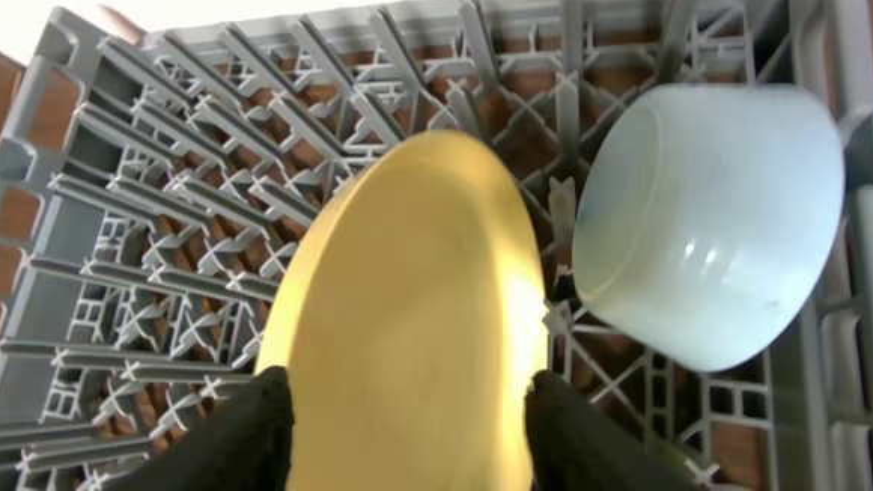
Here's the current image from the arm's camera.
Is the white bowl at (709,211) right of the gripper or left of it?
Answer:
Right
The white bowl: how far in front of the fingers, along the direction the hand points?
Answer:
About 0.073 m
